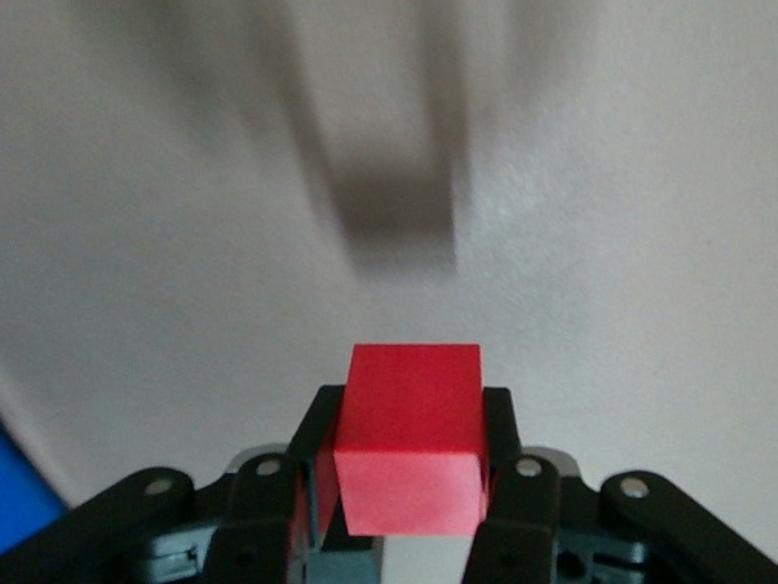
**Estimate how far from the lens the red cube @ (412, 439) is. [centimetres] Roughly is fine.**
Measured from the camera, the red cube @ (412, 439) is 13 centimeters away.

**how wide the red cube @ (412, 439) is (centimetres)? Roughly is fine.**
The red cube @ (412, 439) is approximately 3 centimeters in width.

